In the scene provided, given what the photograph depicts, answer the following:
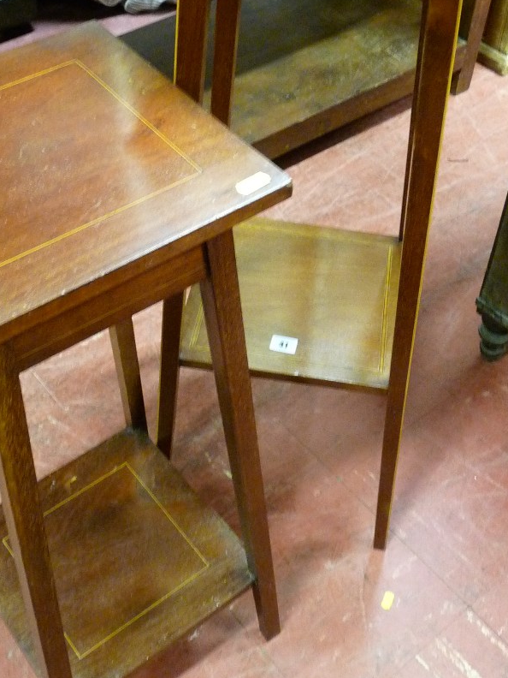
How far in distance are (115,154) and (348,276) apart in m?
0.65

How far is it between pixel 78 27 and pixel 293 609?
93cm

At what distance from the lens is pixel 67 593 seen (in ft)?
4.25

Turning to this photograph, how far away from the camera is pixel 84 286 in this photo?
2.60 ft

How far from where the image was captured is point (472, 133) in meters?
2.37

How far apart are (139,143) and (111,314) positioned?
0.61 ft

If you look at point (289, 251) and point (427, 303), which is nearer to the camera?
point (289, 251)

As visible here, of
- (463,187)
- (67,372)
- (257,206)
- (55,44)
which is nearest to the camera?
(257,206)

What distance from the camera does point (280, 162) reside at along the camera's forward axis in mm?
2219

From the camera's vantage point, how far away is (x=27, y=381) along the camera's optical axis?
5.83 feet

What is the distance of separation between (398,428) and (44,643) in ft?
1.90

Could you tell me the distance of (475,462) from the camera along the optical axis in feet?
5.47

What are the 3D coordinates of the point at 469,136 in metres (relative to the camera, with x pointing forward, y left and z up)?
(2.36, -0.56, 0.52)

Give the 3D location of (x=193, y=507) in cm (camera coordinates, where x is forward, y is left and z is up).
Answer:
(138, 9, -25)

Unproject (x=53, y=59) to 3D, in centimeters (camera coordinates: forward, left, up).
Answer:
(104, 23, 32)

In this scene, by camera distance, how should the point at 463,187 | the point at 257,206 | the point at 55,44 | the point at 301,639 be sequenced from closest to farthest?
the point at 257,206, the point at 55,44, the point at 301,639, the point at 463,187

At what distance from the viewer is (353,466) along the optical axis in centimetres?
165

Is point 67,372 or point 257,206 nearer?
point 257,206

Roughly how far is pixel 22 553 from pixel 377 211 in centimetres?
137

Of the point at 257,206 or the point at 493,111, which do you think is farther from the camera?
the point at 493,111

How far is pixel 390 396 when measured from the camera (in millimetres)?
1308

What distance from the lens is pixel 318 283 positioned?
1.49m

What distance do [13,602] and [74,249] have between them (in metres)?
0.65
